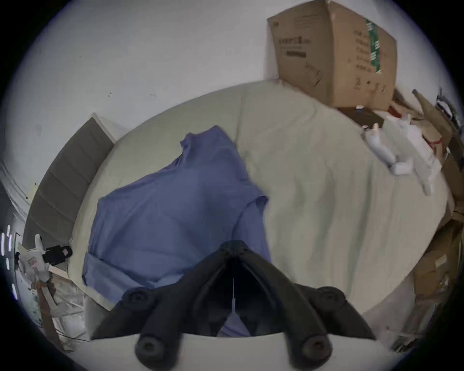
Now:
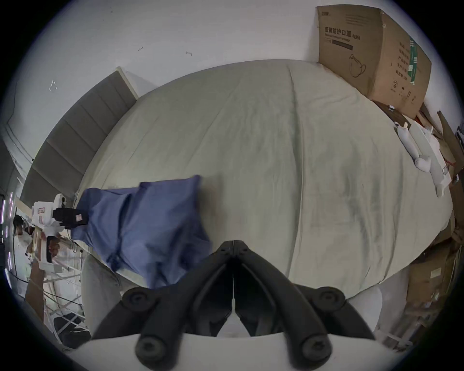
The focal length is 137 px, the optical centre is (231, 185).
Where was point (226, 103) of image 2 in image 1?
[176, 157]
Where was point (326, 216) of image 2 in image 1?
hidden
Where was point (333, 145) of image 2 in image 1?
[271, 191]
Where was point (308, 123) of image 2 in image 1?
[246, 169]
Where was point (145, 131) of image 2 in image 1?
[116, 187]
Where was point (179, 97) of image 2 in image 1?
[143, 147]
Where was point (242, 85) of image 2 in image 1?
[194, 129]
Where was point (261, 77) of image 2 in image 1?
[214, 113]
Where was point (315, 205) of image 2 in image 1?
hidden
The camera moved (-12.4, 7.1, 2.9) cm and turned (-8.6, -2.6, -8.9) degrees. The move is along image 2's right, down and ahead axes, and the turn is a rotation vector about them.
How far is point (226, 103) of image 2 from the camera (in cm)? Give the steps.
Match in image 1: (176, 157)
Lens distortion: too large to triangulate
Estimated depth ~ 37.3 cm
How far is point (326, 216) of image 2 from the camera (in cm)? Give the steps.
Match in image 1: hidden, so can't triangulate
Estimated depth ~ 17.5 cm
